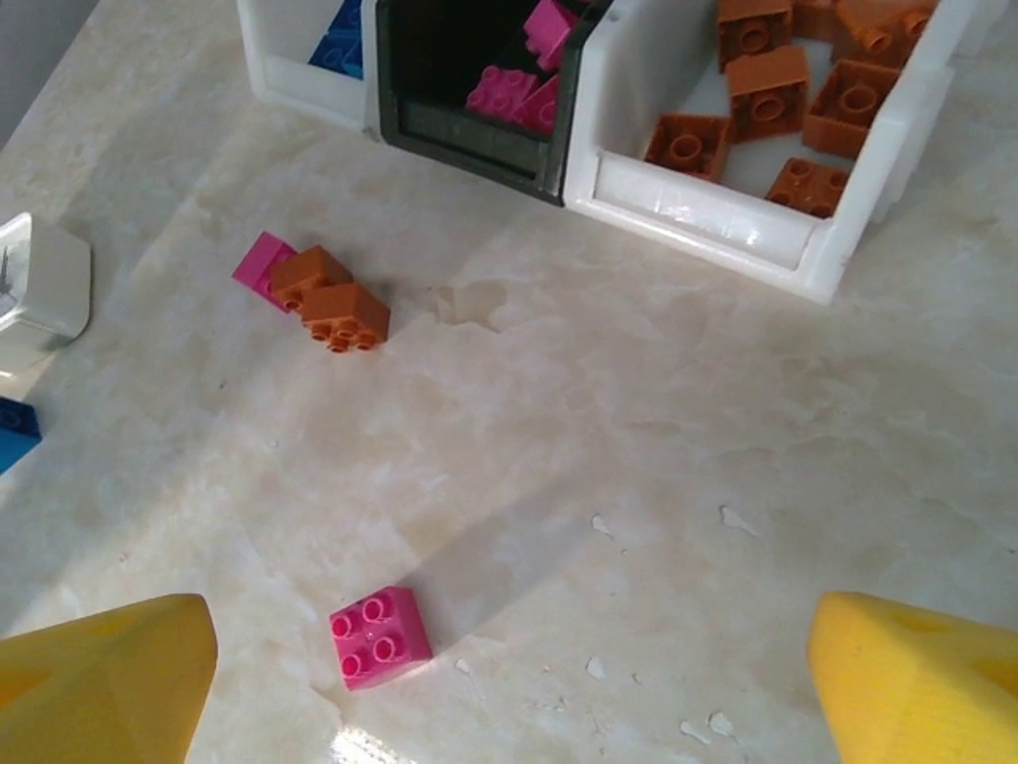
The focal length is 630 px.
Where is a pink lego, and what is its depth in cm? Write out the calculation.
Pixel: (379, 635)
Edges: (337, 651), (421, 622)
Size in pixels = √((421 - 337)² + (651 - 622)²) = 89 px
Physical size ≈ 3.6 cm
Depth = focal length · physical size / size in pixels = 630 · 3.6 / 89 = 25.5 cm
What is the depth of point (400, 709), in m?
0.259
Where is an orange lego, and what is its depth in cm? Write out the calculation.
Pixel: (769, 83)
Edges: (765, 53), (773, 135)
Size in pixels = √((773 - 765)² + (135 - 53)²) = 82 px
Physical size ≈ 3.5 cm
Depth = focal length · physical size / size in pixels = 630 · 3.5 / 82 = 26.9 cm
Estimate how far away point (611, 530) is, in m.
0.255
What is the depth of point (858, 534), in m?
0.225
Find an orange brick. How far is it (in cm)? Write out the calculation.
Pixel: (344, 317)
Edges: (303, 322), (388, 312)
Size in pixels = √((388 - 303)² + (322 - 312)²) = 86 px
Physical size ≈ 4.3 cm
Depth = focal length · physical size / size in pixels = 630 · 4.3 / 86 = 31.5 cm
